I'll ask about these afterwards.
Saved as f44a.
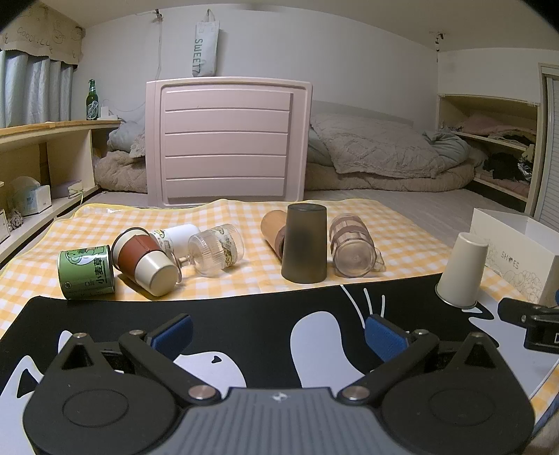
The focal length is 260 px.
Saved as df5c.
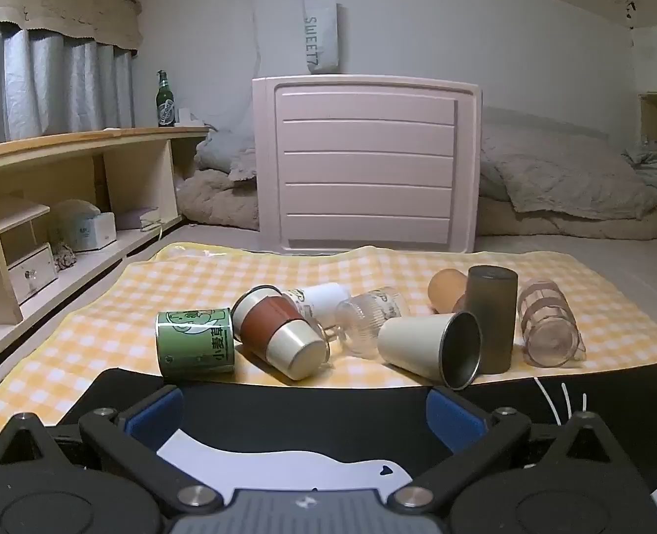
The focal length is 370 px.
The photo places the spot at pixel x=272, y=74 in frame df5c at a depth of 122.8 centimetres.
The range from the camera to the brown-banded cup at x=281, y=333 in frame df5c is 39.3 centimetres.
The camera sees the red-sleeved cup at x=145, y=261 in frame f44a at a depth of 34.1 centimetres.
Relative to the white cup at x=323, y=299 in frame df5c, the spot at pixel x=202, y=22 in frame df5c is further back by 67.2 centimetres.
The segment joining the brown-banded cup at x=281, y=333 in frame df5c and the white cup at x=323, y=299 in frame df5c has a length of 10.3 centimetres.
